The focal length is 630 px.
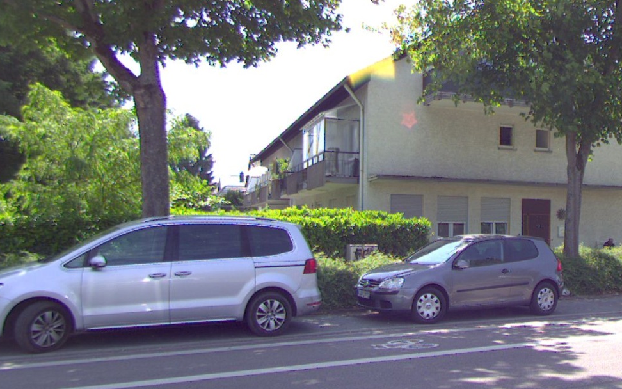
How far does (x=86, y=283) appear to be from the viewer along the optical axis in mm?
8738

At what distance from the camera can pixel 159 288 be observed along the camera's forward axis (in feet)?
29.6

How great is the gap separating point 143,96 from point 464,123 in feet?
46.1

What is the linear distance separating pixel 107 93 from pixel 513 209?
15.6 metres

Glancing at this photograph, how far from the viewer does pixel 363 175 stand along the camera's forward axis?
22309 millimetres

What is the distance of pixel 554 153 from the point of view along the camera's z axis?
23846 mm

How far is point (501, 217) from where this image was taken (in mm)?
23418

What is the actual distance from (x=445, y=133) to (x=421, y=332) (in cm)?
1501

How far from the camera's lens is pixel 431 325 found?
966 centimetres

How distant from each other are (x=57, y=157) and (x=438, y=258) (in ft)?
26.7

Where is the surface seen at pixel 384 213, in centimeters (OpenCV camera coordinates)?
(224, 53, 1890)

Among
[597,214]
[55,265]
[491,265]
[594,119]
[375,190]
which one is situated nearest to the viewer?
[55,265]

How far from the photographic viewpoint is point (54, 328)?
28.7 ft

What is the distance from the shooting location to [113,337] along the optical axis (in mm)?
9229

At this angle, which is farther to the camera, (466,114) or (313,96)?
(313,96)

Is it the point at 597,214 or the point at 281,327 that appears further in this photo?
the point at 597,214

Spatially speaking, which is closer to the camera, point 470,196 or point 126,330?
point 126,330

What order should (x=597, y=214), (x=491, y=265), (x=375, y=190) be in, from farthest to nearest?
(x=597, y=214)
(x=375, y=190)
(x=491, y=265)

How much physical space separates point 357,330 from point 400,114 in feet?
46.1

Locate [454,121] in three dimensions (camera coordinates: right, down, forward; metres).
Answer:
(5.36, -2.64, 23.08)

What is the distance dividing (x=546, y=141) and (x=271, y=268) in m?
17.6

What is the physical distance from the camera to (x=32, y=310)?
8.53 meters

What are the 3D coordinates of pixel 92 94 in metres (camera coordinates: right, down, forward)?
(-4.06, -1.81, 13.09)
